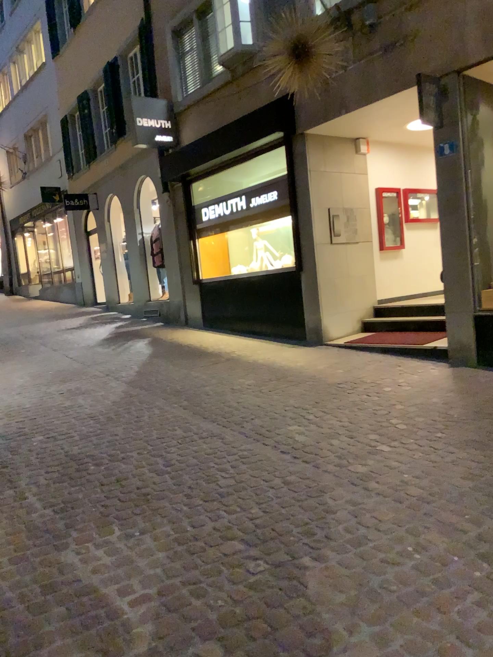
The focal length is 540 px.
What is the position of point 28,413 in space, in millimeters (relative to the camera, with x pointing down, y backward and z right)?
(844, -4977, -1992)

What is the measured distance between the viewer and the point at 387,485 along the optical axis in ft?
10.5

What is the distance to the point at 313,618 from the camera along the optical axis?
2090 millimetres

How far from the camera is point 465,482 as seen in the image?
3180 millimetres

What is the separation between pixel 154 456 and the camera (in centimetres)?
383

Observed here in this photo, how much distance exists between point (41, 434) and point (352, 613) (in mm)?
3098

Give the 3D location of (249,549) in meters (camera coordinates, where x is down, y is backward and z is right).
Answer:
(1.08, -2.58, 0.02)

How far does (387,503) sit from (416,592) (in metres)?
0.78

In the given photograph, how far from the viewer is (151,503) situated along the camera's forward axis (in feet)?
10.2

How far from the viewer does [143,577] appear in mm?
2395

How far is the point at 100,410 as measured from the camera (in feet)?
16.3

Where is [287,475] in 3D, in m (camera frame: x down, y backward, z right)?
(0.97, -3.44, 0.27)

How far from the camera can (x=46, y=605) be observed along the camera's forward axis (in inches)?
87.6

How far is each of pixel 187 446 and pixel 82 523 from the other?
3.93 ft

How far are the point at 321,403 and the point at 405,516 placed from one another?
6.73ft

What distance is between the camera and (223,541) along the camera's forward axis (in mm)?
2660
